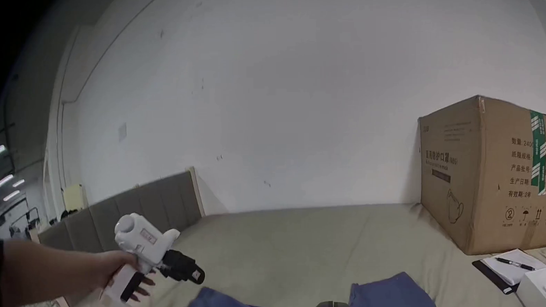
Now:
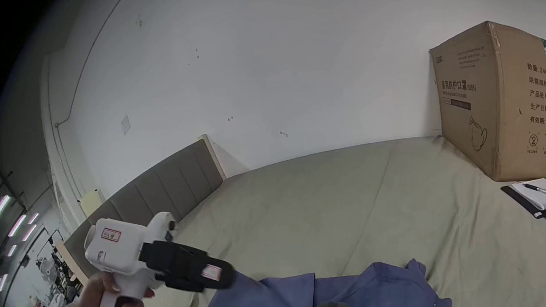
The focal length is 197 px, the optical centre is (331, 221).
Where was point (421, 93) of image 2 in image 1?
[404, 161]
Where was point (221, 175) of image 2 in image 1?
[200, 211]
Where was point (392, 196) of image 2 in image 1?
[360, 268]
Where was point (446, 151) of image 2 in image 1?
[422, 221]
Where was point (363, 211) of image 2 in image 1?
[329, 282]
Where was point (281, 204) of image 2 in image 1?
[251, 259]
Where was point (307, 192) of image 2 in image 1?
[279, 252]
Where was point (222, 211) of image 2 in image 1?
[194, 252]
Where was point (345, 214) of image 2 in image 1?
[311, 283]
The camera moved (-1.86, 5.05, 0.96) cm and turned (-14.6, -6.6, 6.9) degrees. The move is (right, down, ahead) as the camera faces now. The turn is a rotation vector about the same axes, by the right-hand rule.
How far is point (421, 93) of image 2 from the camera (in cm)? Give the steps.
Same point in image 1: (404, 161)
Lens distortion: too large to triangulate
Depth ~ 84.6 cm
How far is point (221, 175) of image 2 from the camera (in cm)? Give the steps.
Same point in image 1: (200, 211)
Lens distortion: too large to triangulate
Depth ~ 130.2 cm
